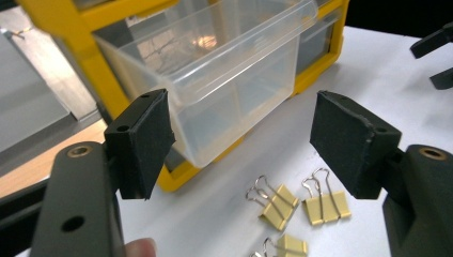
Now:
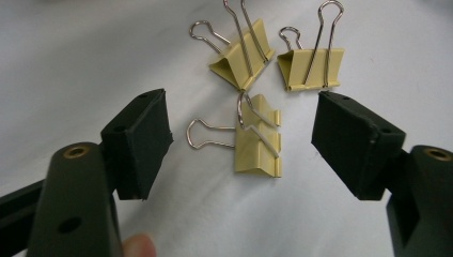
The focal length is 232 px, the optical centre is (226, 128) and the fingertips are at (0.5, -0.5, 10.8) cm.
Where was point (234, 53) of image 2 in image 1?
[268, 209]
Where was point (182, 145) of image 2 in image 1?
out of view
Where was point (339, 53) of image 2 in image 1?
[340, 193]
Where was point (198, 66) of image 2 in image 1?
[252, 217]
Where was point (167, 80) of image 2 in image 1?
[232, 228]
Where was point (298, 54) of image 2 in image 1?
[309, 201]
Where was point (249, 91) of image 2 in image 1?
[284, 230]
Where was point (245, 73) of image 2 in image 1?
[279, 218]
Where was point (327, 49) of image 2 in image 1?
[329, 194]
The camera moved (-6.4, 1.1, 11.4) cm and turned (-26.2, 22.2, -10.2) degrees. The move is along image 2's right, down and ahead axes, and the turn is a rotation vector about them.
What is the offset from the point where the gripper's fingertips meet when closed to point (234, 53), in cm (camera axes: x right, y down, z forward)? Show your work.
Match in image 1: (268, 209)
Lens distortion: small
Without the rotation = (268, 209) rotated by (26.2, -22.2, 10.2) degrees = (171, 97)
Disparity in x = 171 − 234 = -63 px
Pixels from centre = 171 − 226 = -55 px
Depth = (focal length × move right − pixels from centre × move ahead) / disparity = (232 × (-6.4) − (-55) × 11.4) / (-63) = (-1484.8 − (-627)) / (-63) = -857.8 / (-63) = 13.6 cm
Right of the camera = (x − centre x) × depth / focal length = (234 − 226) × 13.6 / 232 = 0.5 cm
Down from the camera = (y − centre y) × depth / focal length = (53 − 128) × 13.6 / 232 = -4.4 cm
From the fingertips = (right, down, depth) − fingertips = (0.5, -4.4, 13.6) − (0.5, -0.5, 10.8) = (0.0, -3.9, 2.8) cm
Would the fingertips close on that exact spot? no
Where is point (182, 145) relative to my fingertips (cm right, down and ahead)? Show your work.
Match in image 1: out of view, so can't triangulate
Depth by eye ≈ 12.9 cm
Right of the camera = (x − centre x) × depth / focal length = (182 − 226) × 12.9 / 232 = -2.4 cm
Down from the camera = (y − centre y) × depth / focal length = (145 − 128) × 12.9 / 232 = 0.9 cm
From the fingertips = (right, down, depth) − fingertips = (-2.4, 0.9, 12.9) − (0.5, -0.5, 10.8) = (-2.9, 1.4, 2.1) cm
Would the fingertips close on that exact spot? no
